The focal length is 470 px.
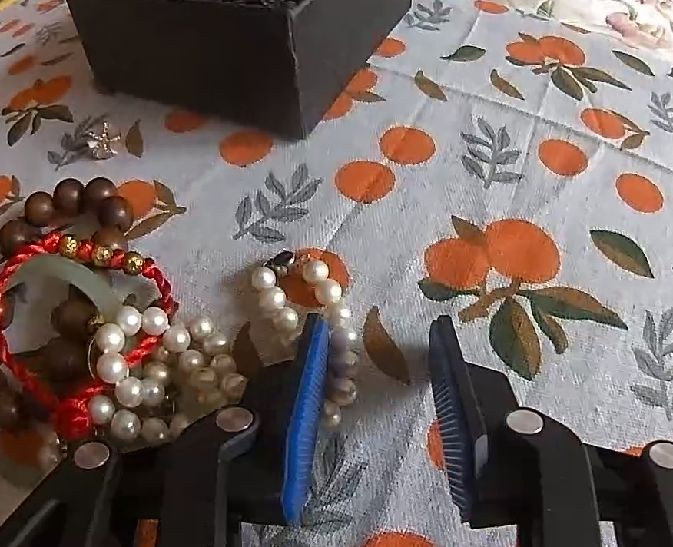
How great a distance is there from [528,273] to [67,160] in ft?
0.631

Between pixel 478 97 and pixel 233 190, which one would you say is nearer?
pixel 233 190

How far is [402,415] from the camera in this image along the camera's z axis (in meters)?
0.121

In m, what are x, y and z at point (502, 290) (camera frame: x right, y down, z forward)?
(0.051, 0.006, 0.139)

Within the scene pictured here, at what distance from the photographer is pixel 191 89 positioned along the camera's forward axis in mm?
179

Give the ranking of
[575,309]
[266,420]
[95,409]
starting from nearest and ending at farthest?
1. [266,420]
2. [95,409]
3. [575,309]

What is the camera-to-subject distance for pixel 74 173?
0.178m

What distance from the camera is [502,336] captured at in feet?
0.431

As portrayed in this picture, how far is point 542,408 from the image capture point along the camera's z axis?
11.8 cm

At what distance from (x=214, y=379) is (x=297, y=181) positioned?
7.9cm

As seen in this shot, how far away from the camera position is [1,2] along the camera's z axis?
0.447m

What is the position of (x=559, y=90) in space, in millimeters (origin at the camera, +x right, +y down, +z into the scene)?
(104, -84, 192)

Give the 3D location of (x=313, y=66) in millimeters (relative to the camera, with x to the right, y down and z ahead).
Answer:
(-9, -74, 158)

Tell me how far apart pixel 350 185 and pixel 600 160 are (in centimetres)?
10.2

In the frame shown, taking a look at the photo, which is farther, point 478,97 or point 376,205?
point 478,97

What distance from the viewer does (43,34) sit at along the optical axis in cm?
26.0

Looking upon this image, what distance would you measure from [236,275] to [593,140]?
0.152m

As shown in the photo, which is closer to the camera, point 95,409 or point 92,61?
point 95,409

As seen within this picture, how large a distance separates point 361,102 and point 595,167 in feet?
0.331

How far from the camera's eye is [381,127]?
181 millimetres

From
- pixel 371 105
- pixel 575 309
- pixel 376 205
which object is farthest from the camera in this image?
pixel 371 105

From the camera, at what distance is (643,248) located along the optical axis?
143 mm

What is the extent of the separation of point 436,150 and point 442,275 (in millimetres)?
55
